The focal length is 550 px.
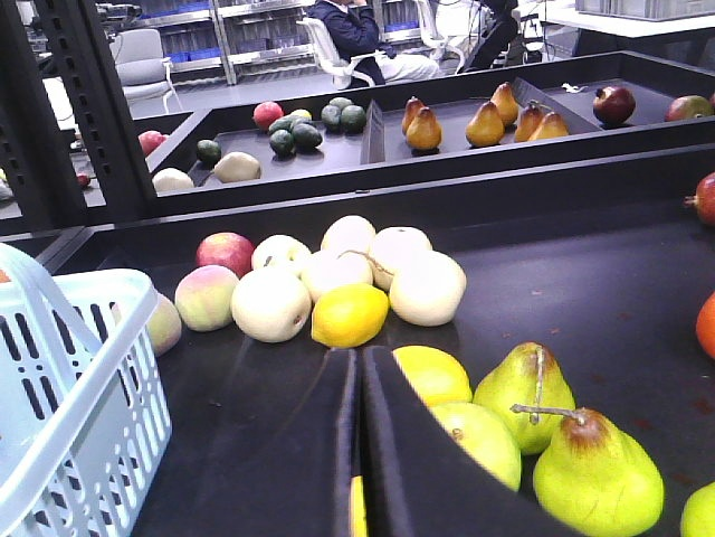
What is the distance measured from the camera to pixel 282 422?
504 mm

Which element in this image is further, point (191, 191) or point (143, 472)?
point (191, 191)

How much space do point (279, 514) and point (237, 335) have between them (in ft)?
1.966

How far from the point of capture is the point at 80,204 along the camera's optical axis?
0.904m

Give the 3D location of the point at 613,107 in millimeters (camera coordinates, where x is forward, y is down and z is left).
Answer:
(1107, -284, -512)

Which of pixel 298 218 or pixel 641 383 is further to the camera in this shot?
pixel 298 218

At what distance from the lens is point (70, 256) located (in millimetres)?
748

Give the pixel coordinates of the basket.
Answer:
(67, 382)

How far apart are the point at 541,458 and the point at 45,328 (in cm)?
35.4

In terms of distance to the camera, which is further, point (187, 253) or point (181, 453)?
point (187, 253)

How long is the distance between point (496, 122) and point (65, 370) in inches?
35.57

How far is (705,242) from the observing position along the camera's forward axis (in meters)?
0.687

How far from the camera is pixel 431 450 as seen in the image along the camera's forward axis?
78 mm

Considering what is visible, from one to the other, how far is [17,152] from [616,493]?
84.7 centimetres

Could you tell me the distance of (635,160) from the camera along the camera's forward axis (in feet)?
2.565

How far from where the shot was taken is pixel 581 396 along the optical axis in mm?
480

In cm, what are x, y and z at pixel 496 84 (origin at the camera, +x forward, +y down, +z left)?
(151.7, -45.5, -38.4)

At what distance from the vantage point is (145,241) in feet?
2.707
